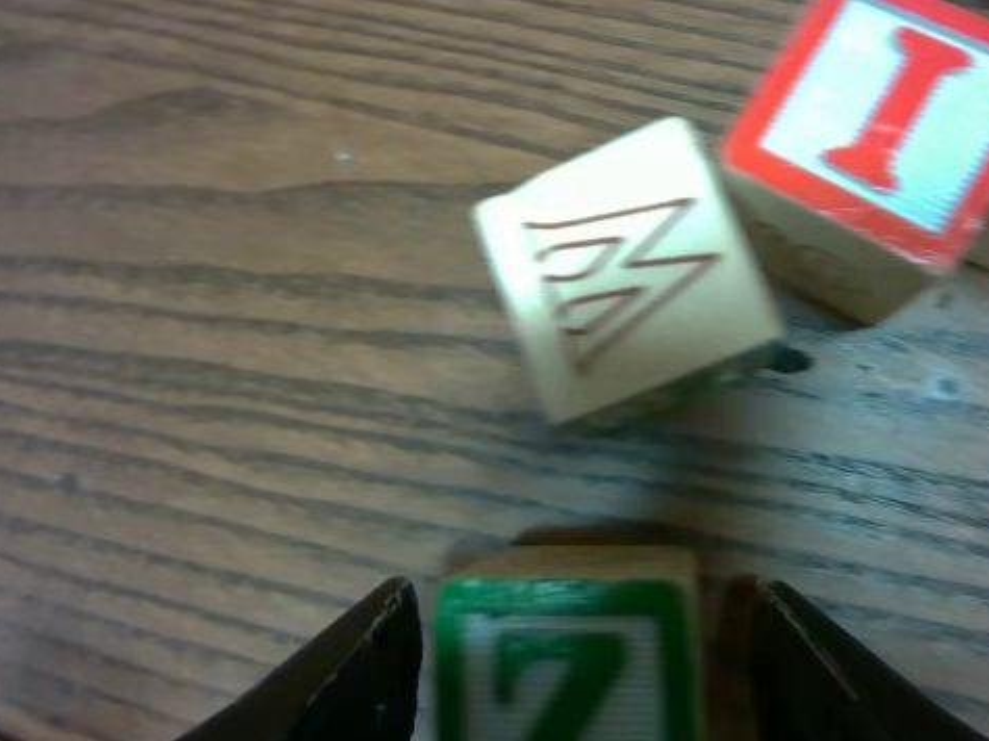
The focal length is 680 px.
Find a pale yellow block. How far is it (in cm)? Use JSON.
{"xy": [617, 248], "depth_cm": 8.1}
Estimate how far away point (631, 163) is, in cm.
8.2
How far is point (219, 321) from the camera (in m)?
0.12
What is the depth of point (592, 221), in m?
0.08
